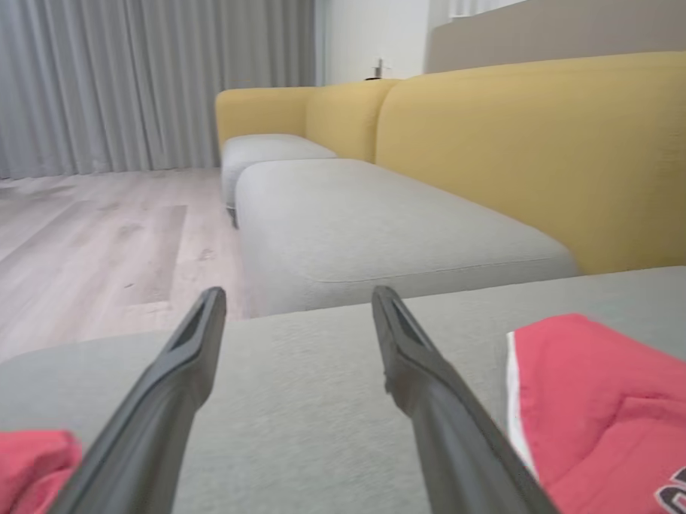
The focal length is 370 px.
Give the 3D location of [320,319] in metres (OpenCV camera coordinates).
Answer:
(-0.024, 0.067, 0.392)

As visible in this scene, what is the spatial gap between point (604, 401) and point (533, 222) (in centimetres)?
69.7

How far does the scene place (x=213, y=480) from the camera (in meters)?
0.208

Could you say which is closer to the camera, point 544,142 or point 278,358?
point 278,358

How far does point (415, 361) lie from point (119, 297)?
4.231 feet

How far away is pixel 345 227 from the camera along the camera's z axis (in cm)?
71.7

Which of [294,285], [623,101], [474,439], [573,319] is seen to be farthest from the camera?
[623,101]

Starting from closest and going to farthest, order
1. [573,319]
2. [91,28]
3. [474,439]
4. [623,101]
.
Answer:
[474,439], [573,319], [623,101], [91,28]

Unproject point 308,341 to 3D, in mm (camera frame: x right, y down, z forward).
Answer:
(-33, 82, 353)

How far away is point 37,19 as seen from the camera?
2593mm

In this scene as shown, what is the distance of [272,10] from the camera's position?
3193 millimetres

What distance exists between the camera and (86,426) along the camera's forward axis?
9.49 inches

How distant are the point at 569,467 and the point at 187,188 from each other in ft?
8.917

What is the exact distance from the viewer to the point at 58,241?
155.9 centimetres

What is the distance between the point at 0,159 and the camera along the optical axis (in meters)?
2.781

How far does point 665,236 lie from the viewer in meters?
0.682

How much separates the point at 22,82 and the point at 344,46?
8.596 ft

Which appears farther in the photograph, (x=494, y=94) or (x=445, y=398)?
(x=494, y=94)

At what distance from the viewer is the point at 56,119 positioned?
2.854 m

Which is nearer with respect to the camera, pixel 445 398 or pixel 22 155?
pixel 445 398

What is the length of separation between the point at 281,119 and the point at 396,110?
4.871ft

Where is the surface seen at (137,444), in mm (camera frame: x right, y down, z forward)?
(-34, 31, 56)

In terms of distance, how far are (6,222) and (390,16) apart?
2405 millimetres
